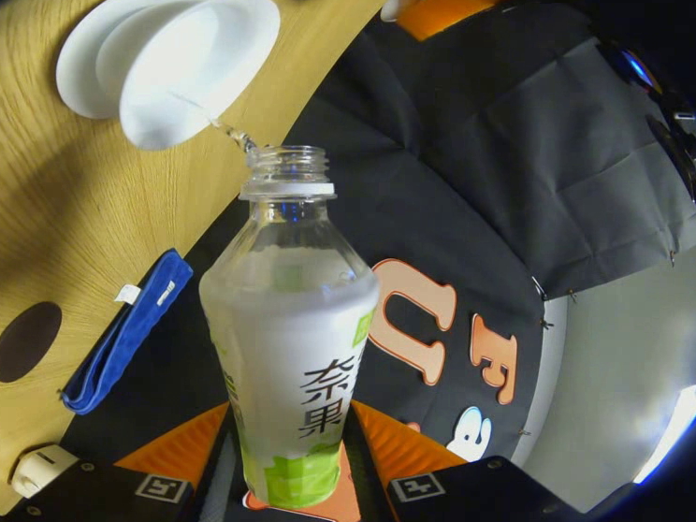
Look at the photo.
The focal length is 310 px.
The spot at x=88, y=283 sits 202 mm from the camera.
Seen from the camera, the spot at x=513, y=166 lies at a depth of 848 mm.
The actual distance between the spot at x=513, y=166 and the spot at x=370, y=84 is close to 532 mm.
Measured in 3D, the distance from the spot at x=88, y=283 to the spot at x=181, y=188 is 168 mm.
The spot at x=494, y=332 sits 851 mm from the camera.
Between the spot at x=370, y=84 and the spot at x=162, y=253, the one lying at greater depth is the spot at x=370, y=84.
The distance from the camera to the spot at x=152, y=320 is 388 mm.
